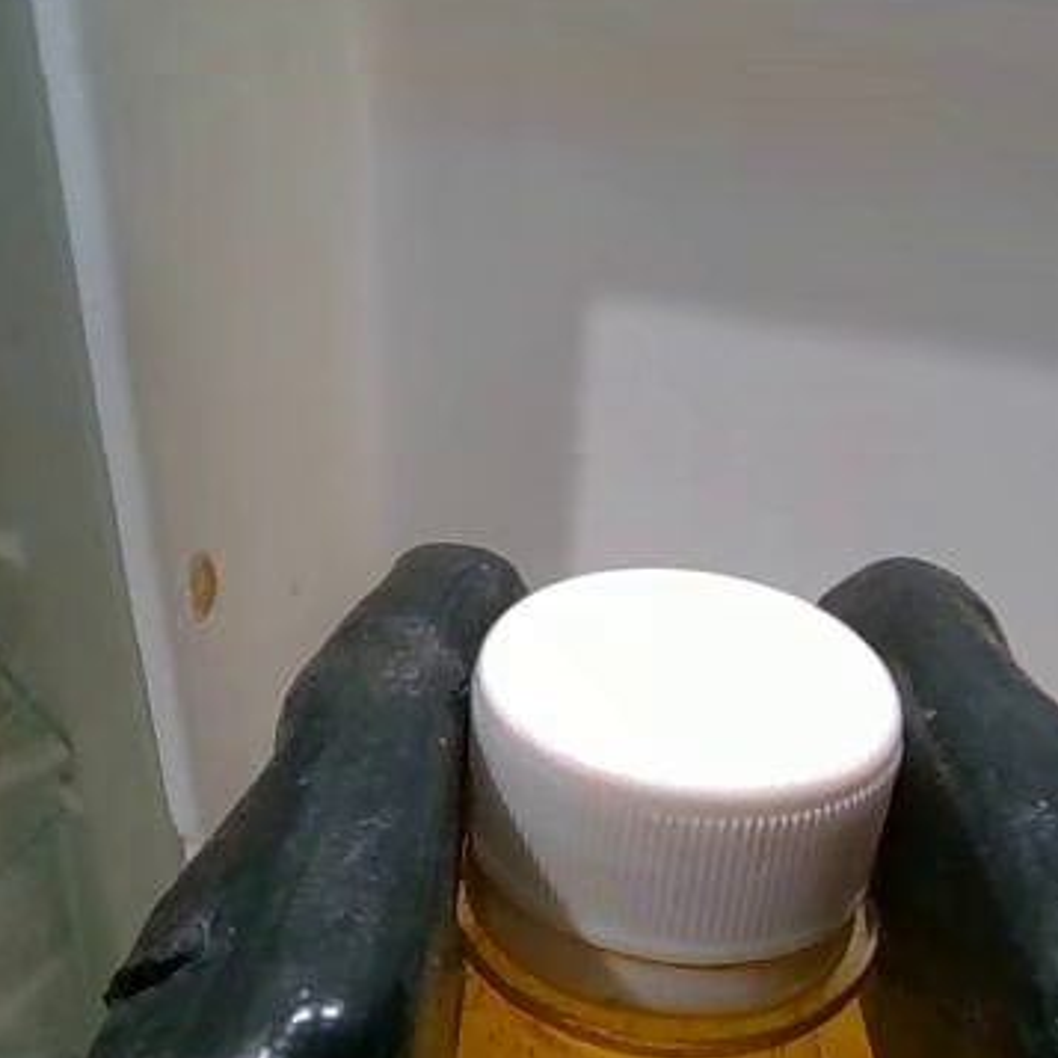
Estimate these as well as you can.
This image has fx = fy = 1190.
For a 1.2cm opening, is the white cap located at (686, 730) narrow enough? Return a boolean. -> false
